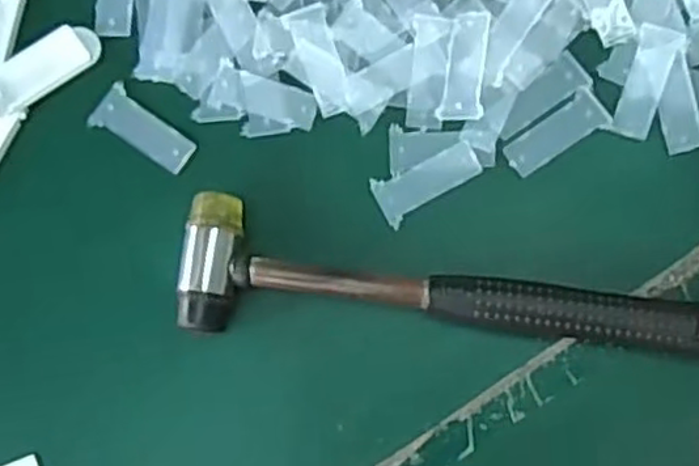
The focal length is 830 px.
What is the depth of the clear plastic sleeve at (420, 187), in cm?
37.6
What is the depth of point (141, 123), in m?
0.380
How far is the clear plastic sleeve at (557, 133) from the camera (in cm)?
37.7
